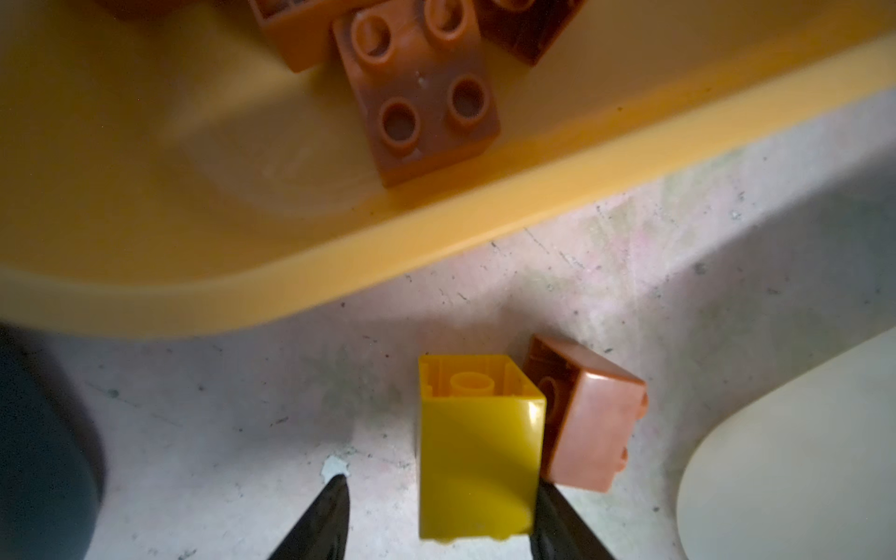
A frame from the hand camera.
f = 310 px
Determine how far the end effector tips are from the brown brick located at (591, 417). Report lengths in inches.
1.9

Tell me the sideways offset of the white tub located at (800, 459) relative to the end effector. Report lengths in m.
0.112 to the right

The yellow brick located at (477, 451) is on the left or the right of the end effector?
right

